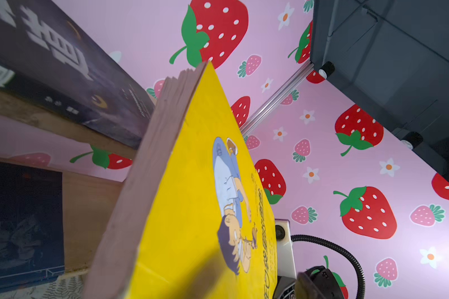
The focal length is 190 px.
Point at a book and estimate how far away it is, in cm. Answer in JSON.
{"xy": [22, 242], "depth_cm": 20.9}
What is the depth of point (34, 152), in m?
0.388
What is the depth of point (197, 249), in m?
0.069
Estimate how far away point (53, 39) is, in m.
0.151
